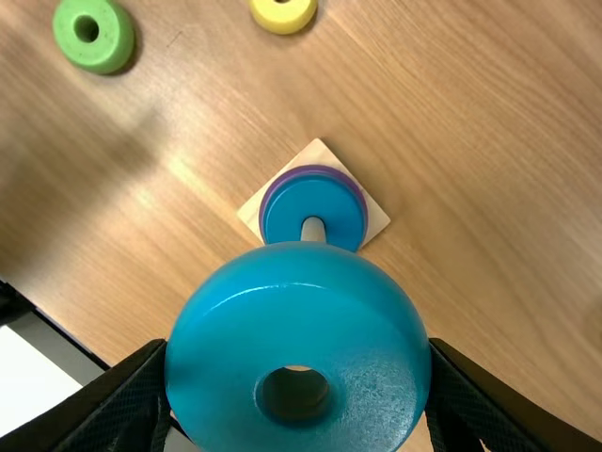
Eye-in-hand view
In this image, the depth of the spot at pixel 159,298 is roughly 31.2 cm.
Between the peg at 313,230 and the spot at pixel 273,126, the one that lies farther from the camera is the spot at pixel 273,126.
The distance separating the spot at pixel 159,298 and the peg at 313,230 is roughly 17.2 cm.
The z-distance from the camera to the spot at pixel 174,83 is 27.6 cm.
